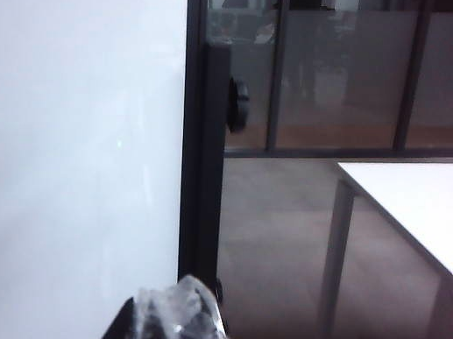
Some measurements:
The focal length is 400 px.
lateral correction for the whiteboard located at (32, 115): left
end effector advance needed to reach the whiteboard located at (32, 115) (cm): 24.4
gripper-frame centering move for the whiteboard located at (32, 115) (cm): left 12.1, down 7.4
